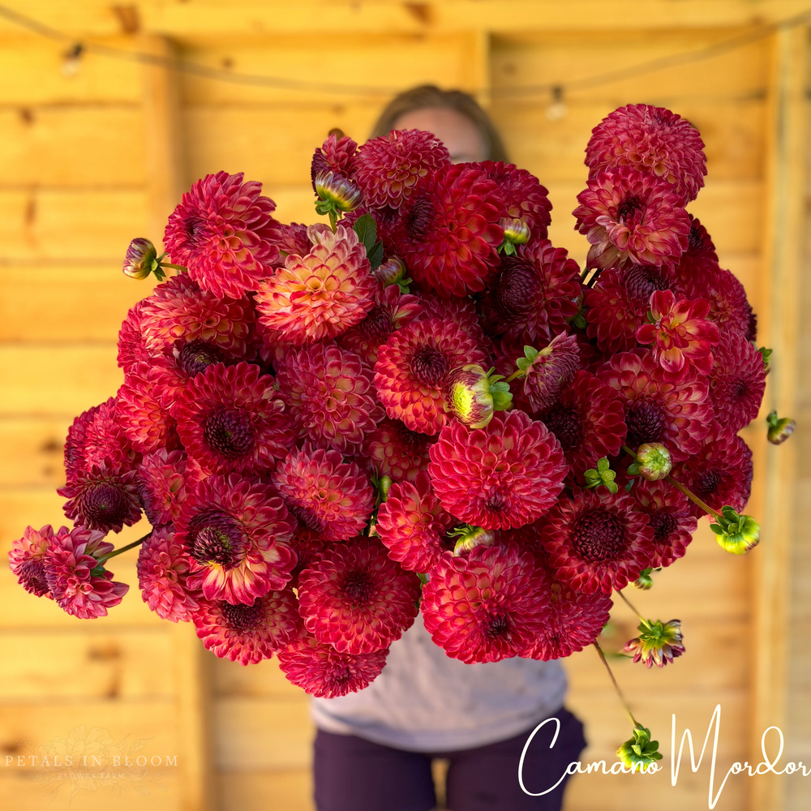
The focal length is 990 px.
width of the dark red dahlia flower @ (498, 471) (mm) ... 95
the bouquet of red dahlias - width (mm) ... 576
the bouquet of red dahlias observed depth (mm) ... 716
the unopened dahlia bud @ (475, 395) width across (mm) ... 43
